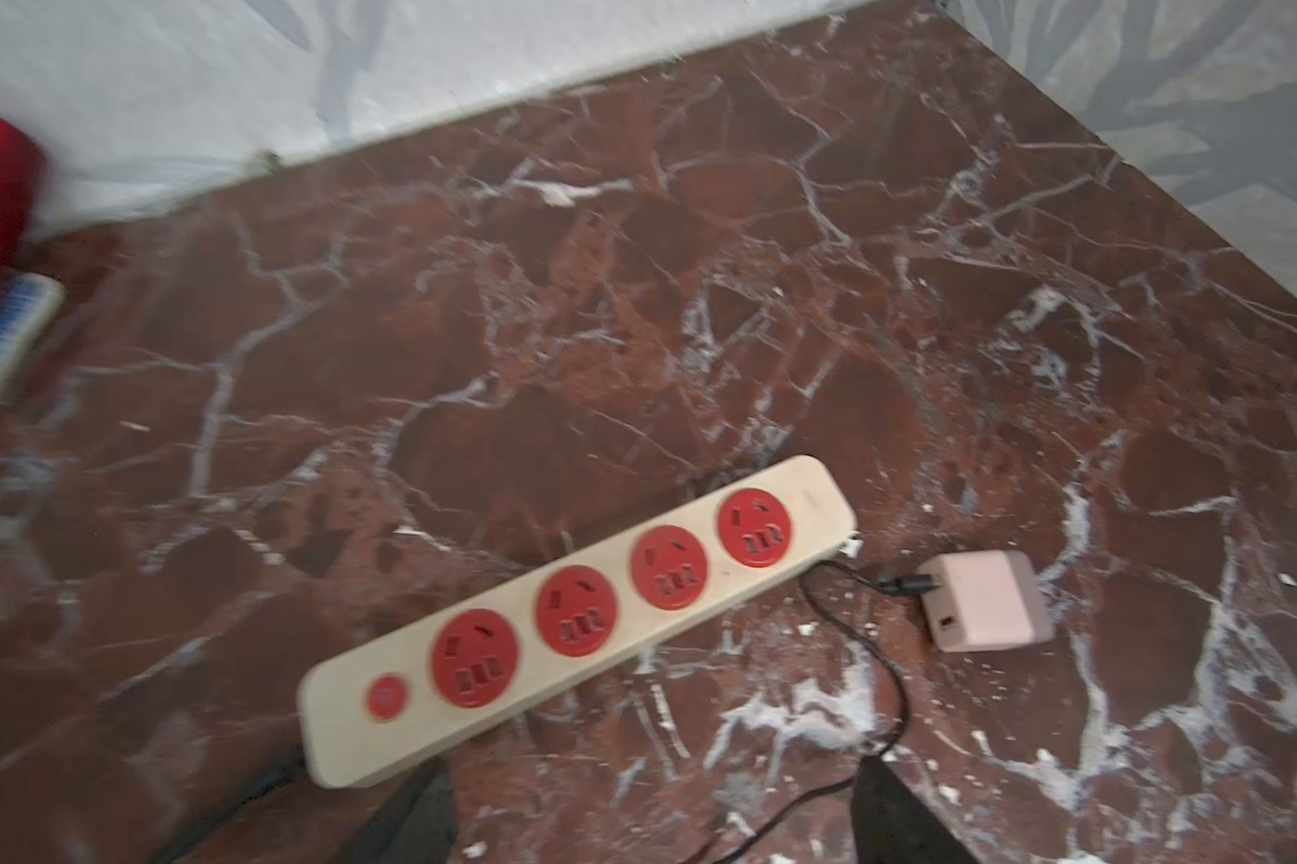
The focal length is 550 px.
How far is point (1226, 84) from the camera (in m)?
0.435
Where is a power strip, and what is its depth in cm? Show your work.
Location: (411, 693)
Opposite edges: (304, 743), (839, 490)
Size in pixels = √((839 - 304)² + (743 - 490)²) = 592 px
True size ≈ 25.0 cm
Depth = focal length × true size / size in pixels = 550 × 25.0 / 592 = 23.2 cm
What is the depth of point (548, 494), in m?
0.289
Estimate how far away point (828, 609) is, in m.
0.275
